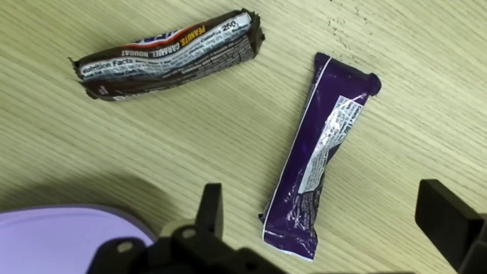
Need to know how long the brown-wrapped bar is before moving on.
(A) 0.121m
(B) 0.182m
(A)
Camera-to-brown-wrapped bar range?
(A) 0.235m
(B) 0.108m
(A)
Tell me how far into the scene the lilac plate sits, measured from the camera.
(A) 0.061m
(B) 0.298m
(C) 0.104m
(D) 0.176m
(B)
